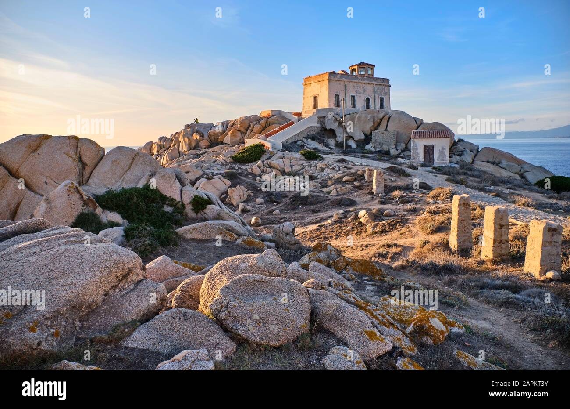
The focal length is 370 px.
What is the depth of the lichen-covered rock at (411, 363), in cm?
492.2
